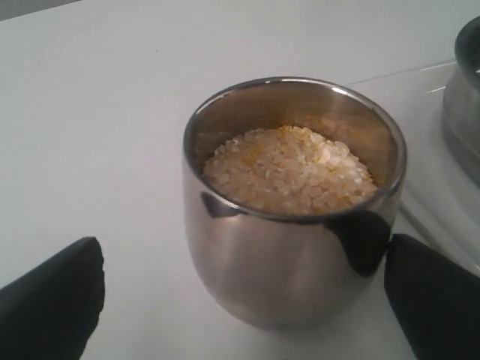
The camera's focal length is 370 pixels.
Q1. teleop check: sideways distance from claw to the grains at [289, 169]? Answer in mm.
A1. right: 16 millimeters

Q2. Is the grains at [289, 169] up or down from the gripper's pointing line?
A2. up

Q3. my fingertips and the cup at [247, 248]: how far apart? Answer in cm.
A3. about 1.6 centimeters

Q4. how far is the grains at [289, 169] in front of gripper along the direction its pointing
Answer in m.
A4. about 0.023 meters

